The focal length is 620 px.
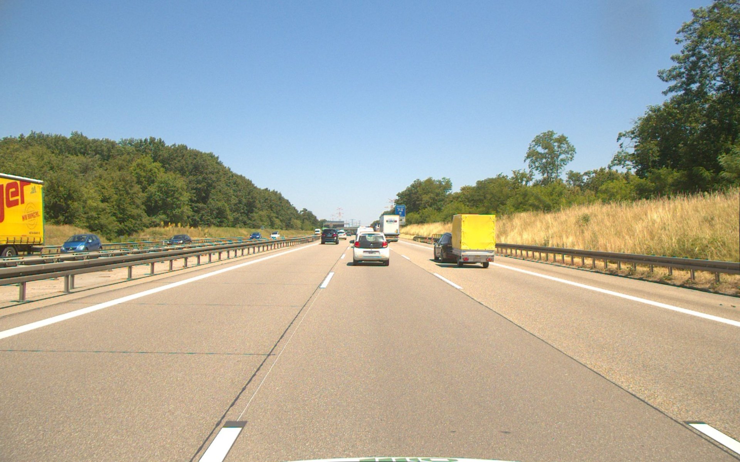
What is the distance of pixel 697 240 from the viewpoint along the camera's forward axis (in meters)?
22.4

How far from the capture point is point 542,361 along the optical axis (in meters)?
7.53

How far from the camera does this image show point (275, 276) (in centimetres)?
2096

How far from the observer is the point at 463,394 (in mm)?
5898

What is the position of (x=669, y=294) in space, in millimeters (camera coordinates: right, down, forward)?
(7706, 1686, 16355)

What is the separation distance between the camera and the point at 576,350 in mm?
8181

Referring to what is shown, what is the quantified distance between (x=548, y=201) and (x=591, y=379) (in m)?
54.4

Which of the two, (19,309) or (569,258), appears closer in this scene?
(19,309)

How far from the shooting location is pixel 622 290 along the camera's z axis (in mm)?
17327

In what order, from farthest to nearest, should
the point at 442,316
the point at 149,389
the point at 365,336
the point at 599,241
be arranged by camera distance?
the point at 599,241 > the point at 442,316 > the point at 365,336 > the point at 149,389

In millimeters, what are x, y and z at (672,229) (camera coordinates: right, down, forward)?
(12036, 71, 25293)

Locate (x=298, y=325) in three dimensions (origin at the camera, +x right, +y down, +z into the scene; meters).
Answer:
(-1.27, 1.54, 10.25)

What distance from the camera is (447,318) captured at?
1107 cm

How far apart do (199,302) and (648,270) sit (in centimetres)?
1640

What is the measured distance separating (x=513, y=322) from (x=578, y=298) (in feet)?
15.9

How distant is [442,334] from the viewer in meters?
9.35

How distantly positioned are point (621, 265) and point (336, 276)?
11.3m

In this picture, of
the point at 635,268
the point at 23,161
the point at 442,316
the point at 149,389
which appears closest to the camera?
the point at 149,389

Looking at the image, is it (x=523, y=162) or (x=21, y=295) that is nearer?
(x=21, y=295)

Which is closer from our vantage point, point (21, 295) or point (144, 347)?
point (144, 347)

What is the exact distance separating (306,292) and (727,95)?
143ft

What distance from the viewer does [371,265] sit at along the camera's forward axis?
27.8m

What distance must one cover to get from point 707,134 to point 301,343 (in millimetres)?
47648
